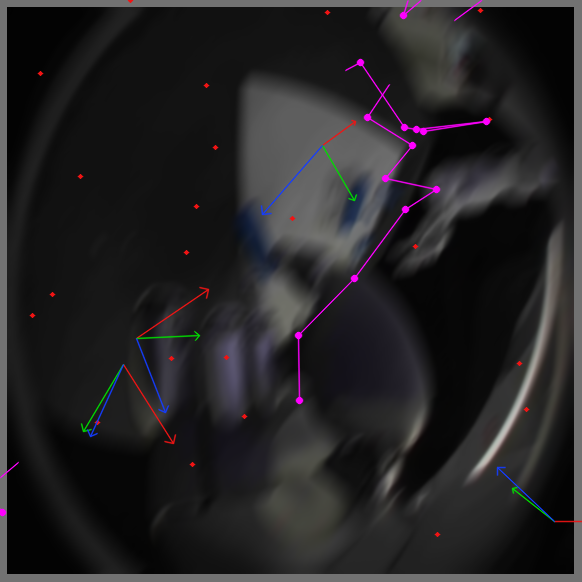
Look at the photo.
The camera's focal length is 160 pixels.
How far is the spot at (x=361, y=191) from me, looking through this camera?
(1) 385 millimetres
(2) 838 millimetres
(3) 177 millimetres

3

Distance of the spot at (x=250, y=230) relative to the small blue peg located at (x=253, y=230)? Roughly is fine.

2 millimetres.

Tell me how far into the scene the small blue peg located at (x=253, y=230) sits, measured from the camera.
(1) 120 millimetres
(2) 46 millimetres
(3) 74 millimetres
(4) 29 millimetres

1

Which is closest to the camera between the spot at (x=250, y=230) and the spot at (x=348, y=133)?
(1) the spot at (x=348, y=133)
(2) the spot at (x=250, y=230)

2

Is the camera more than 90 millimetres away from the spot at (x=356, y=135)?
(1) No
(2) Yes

2

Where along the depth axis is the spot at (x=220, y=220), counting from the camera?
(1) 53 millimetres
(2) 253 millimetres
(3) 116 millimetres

3

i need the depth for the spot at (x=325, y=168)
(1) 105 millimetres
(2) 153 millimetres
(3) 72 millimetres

2

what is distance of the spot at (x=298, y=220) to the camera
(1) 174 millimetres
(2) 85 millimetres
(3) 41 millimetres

1

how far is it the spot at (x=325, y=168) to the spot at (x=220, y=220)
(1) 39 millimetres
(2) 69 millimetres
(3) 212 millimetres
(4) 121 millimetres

4

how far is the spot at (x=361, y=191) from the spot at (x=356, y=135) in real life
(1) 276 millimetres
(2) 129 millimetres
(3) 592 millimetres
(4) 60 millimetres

4

